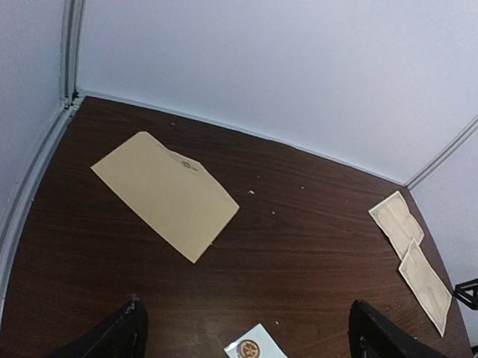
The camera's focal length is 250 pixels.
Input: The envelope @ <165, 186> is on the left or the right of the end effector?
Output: left
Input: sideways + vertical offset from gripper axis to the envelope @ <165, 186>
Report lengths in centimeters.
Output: left by 12.9; down by 7.0
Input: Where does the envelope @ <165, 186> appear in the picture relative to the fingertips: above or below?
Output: above
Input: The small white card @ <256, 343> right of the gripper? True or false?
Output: true
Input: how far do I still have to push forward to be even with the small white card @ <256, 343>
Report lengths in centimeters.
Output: 11.8
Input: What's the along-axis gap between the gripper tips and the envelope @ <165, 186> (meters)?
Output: 0.280
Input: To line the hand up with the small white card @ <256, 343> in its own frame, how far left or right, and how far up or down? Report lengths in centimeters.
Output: right by 1.2; down by 22.7
